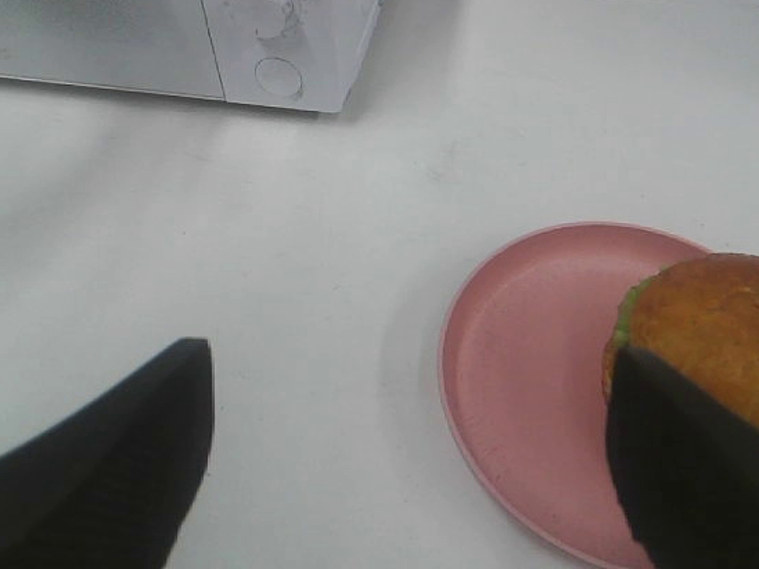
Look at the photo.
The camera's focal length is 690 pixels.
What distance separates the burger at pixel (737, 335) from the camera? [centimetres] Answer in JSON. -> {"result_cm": 30.1}
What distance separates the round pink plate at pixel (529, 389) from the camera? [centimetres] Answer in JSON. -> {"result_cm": 37.9}
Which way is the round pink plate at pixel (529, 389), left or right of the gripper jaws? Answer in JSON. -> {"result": "right"}
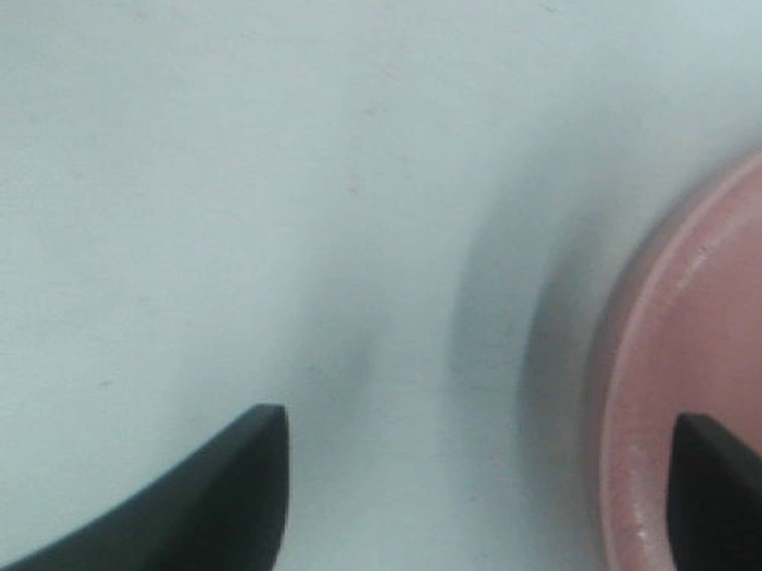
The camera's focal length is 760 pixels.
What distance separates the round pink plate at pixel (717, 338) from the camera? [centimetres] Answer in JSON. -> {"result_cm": 22.6}
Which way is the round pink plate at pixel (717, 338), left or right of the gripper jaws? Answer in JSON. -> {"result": "right"}
